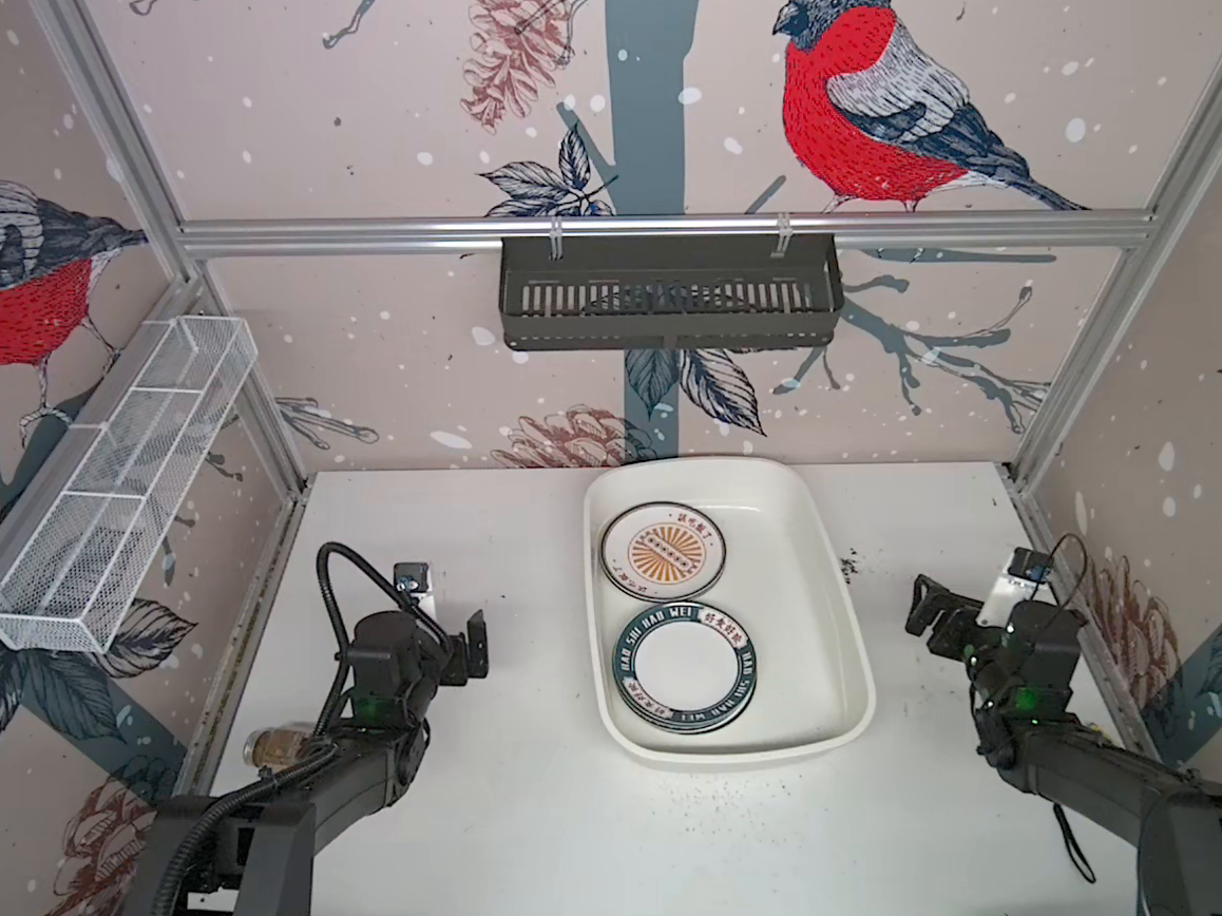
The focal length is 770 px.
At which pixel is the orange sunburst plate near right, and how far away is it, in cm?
(652, 550), 111.7 cm
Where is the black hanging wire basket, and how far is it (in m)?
(571, 305), 1.074 m
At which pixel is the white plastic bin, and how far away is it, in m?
(816, 695), 0.967 m
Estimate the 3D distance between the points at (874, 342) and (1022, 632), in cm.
54.6
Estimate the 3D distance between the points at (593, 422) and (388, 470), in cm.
35.4
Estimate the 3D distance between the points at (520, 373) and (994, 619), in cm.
71.0
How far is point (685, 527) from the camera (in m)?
1.137
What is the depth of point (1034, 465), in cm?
123.0
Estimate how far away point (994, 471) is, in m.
1.238
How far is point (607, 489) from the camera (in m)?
1.098
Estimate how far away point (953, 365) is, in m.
1.132
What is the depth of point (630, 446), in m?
1.245
